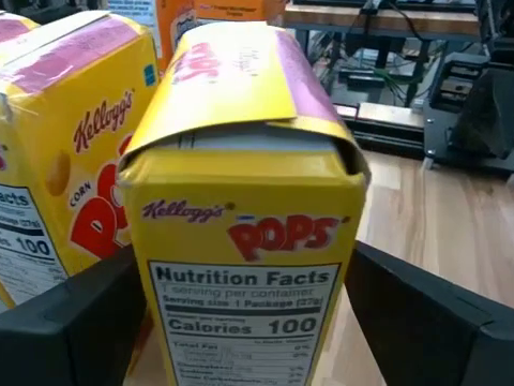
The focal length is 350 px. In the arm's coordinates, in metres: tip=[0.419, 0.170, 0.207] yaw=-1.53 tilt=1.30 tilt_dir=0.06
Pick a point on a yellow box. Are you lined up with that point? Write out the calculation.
Yellow box: at (244, 176)
Where the gripper would land if lowered straight down: (251, 256)
Error right in the image ≈ -0.003 m
Error up in the image ≈ -0.028 m (as if seen from straight overhead; perspective puts the point's pixel above the landing spot)
Image right, in the arm's axes = (cos(yaw), sin(yaw)) = (cos(-1.53), sin(-1.53)) = (0.041, -0.999)
Image up, in the arm's axes = (-sin(yaw), cos(yaw)) = (0.999, 0.041)
Move = error right · image right + error up · image up = -0.003 · (0.041, -0.999) + (-0.028) · (0.999, 0.041) = (-0.028, 0.002) m
New position = tip + move = (0.419, 0.170) + (-0.028, 0.002) = (0.391, 0.172) m
Distance to move = √((-0.028)² + 0.002²) = 0.028 m
Lined up (within 0.02 m)? 0.028 ≥ 0.02, so no
